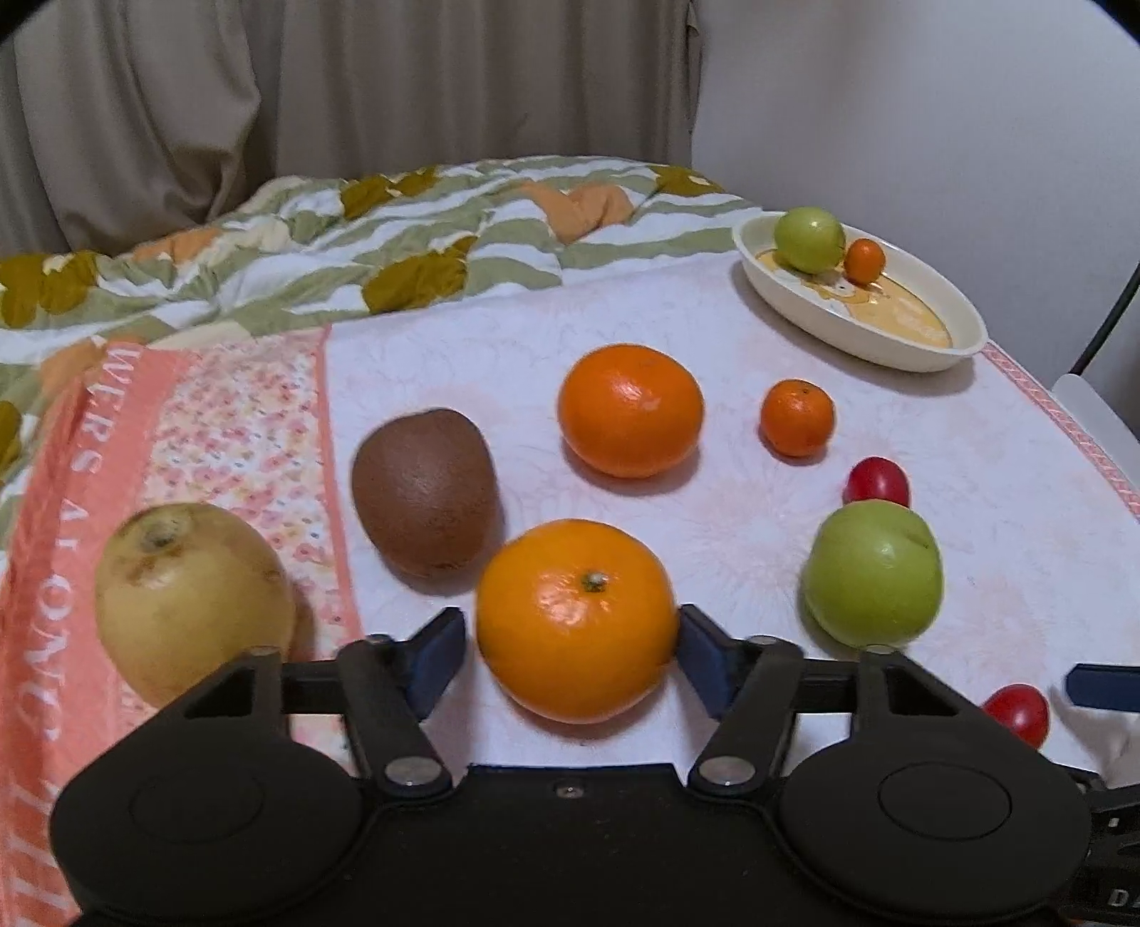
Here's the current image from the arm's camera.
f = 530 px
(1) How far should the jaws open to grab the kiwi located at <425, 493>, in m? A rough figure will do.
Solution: 0.05 m
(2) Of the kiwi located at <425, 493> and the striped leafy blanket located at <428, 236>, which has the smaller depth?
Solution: the kiwi
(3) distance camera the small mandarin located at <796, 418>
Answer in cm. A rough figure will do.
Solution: 22 cm
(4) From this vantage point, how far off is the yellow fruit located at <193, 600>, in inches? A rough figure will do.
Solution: 5 in
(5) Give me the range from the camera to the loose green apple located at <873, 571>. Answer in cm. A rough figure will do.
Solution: 14 cm
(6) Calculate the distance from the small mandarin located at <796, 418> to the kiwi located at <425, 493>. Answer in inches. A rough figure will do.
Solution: 6 in
